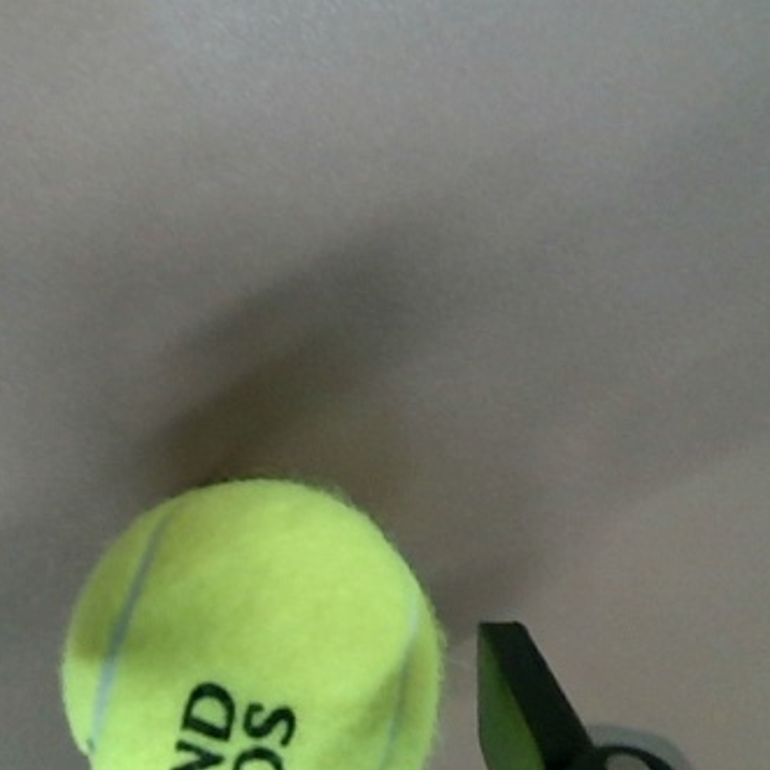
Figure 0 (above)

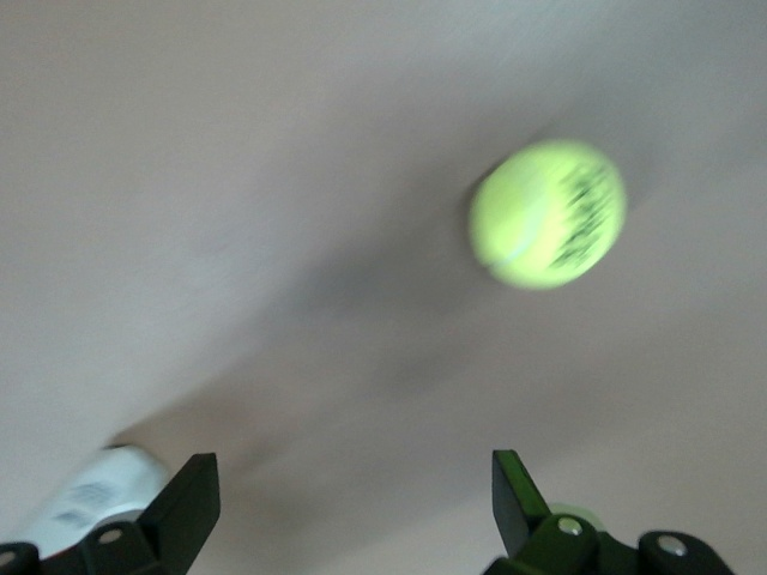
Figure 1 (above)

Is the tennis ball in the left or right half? right
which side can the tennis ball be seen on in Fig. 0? left
